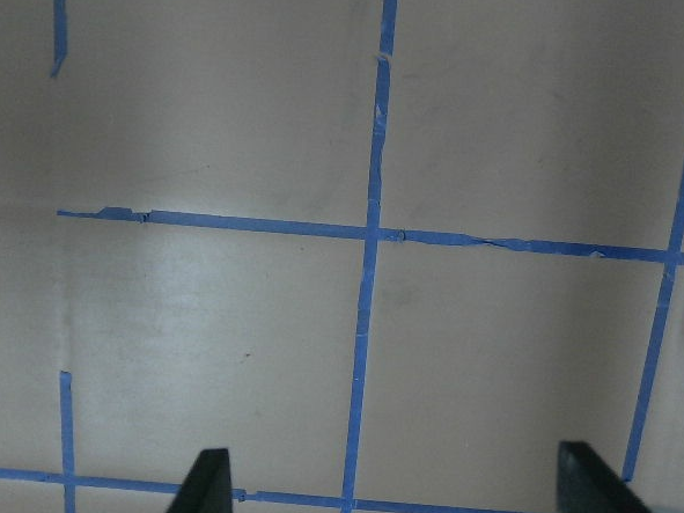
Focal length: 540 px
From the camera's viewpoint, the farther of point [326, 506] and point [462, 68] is point [326, 506].
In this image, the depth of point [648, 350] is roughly 17.1 in.
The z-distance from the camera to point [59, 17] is 15.9 in.
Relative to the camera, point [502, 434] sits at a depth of 17.8 in.
